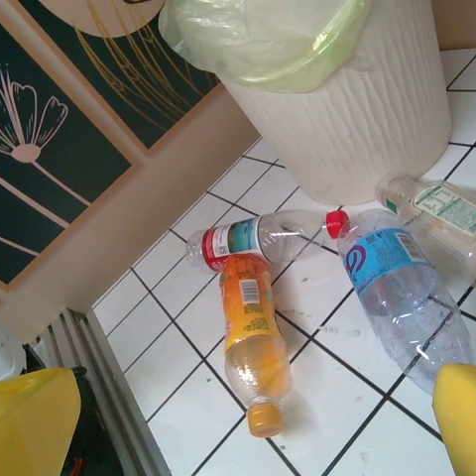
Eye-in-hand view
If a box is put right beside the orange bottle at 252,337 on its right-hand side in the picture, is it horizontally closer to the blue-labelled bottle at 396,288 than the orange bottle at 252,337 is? yes
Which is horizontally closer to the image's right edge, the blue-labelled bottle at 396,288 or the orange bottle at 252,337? the blue-labelled bottle
